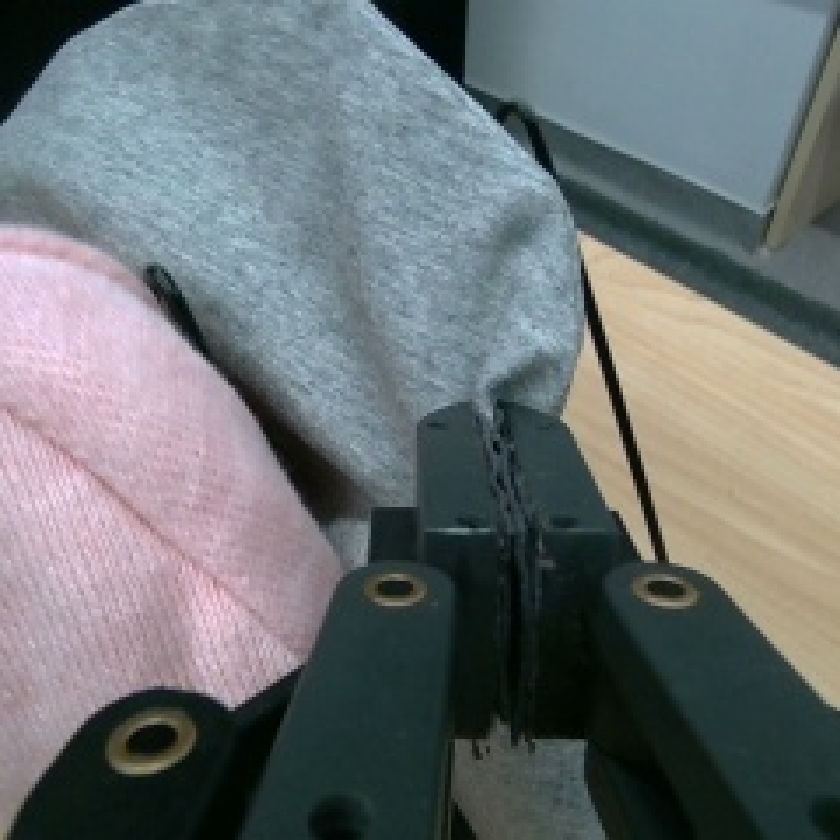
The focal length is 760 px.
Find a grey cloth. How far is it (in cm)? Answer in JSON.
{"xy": [239, 138], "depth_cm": 15.6}
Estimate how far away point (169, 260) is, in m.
0.150
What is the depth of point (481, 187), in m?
0.128
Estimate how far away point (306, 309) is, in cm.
14.4
